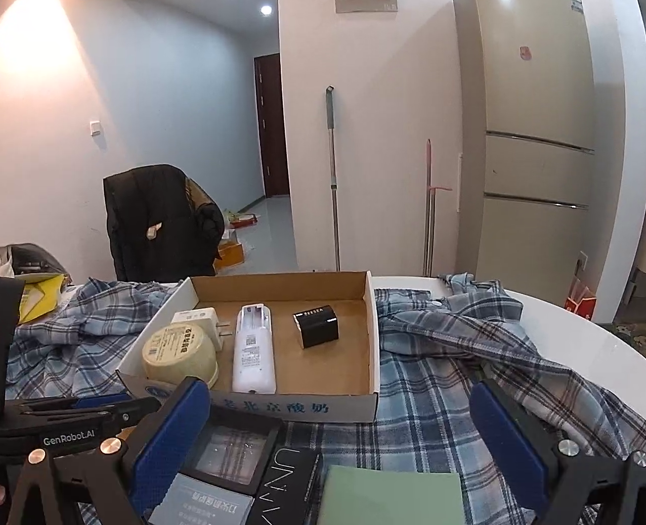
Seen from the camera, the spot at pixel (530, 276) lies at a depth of 115.8 centimeters.
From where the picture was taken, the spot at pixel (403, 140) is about 149.5 centimeters away.
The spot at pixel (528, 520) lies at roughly 11.5 centimeters from the camera.
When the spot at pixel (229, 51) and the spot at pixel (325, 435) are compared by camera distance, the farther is the spot at pixel (229, 51).
